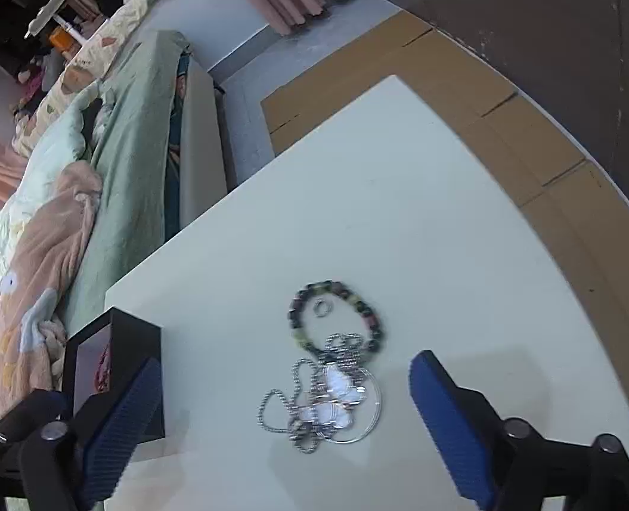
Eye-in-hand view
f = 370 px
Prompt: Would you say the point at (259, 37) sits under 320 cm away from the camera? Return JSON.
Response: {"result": true}

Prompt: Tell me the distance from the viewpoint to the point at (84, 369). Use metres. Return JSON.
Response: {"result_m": 0.330}

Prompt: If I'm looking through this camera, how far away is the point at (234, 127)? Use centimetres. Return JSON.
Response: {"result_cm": 140.1}

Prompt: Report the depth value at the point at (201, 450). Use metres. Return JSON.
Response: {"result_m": 0.253}

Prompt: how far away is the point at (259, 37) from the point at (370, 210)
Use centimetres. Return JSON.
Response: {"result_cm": 167.5}

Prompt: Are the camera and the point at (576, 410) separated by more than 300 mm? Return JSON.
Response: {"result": false}

